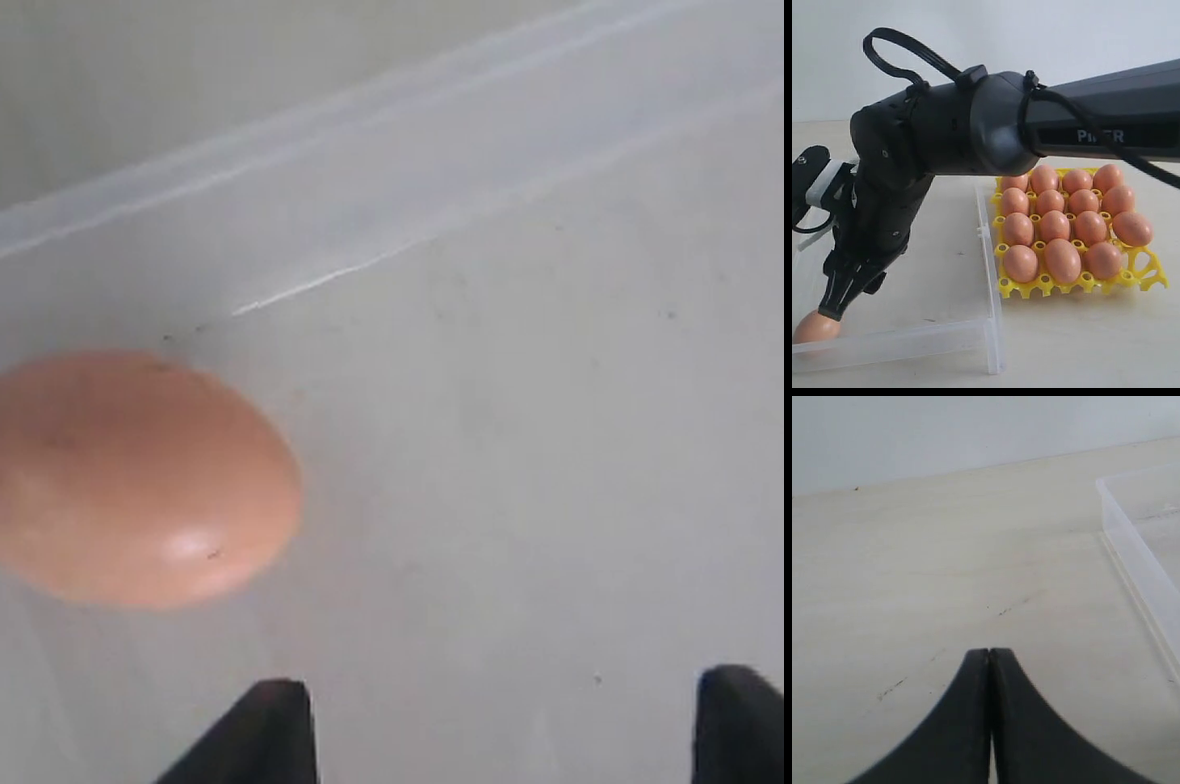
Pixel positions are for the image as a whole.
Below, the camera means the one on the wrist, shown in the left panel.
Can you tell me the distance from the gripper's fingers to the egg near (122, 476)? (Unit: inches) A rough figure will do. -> 3
